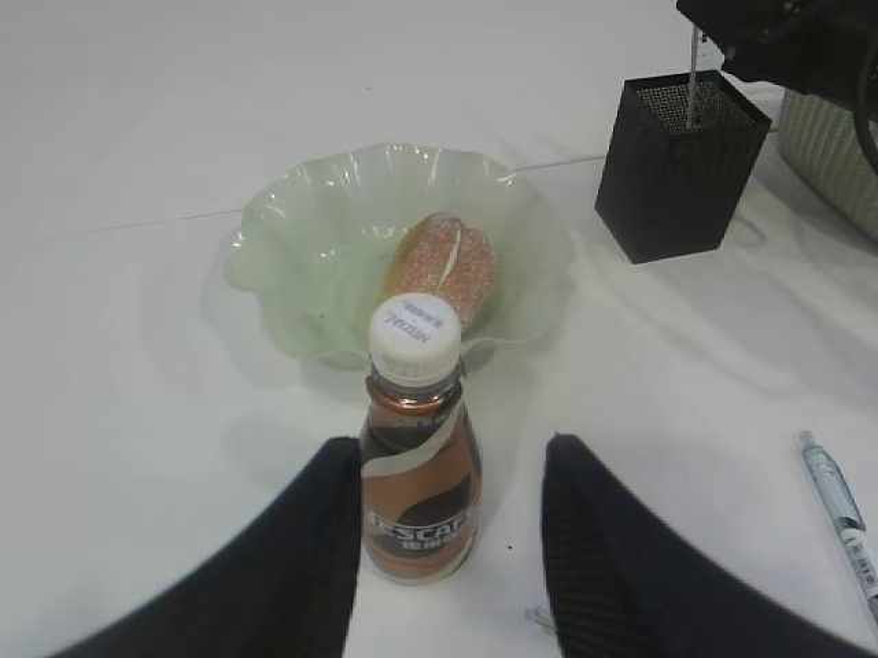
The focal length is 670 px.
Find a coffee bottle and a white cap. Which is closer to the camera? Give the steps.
Coffee bottle: at (421, 462), depth ≈ 26.2 cm
White cap: at (413, 328), depth ≈ 23.0 cm
Comparison: 23.0 < 26.2
Closer to the camera: white cap
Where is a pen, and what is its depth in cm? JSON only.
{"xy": [827, 476], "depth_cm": 36.9}
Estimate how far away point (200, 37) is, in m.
0.742
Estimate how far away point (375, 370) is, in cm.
24.1
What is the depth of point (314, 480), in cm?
9.9
